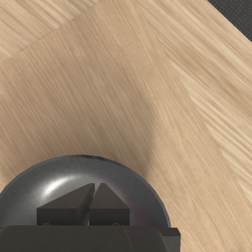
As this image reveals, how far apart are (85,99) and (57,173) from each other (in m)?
0.093

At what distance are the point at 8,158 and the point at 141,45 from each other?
21.1 centimetres

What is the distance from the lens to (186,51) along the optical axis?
195mm

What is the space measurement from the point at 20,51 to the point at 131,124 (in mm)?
156

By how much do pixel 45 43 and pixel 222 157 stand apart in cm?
25.8

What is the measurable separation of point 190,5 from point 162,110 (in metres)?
0.126

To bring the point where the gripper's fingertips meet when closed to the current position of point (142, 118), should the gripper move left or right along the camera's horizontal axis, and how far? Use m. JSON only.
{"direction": "right", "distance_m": 0.047}

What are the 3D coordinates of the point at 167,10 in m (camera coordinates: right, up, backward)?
(0.049, 0.136, -0.189)

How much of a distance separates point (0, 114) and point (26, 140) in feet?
0.139

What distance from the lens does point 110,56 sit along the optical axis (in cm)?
18.8

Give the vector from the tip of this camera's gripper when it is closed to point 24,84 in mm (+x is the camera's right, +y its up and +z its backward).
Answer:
(-92, 107, -32)

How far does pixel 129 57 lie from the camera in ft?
0.623

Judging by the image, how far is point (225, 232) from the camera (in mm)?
219

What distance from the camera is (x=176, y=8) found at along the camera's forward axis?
0.623ft

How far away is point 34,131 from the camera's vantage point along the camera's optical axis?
188 millimetres

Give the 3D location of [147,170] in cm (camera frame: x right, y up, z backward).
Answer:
(2.7, -5.6, -20.3)

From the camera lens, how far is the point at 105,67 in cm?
18.9

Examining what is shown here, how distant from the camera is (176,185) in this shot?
208 mm

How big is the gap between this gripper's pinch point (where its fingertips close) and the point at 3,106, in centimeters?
14.7

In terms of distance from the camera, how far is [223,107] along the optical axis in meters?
0.205

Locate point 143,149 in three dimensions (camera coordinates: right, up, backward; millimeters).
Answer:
(22, -29, -201)
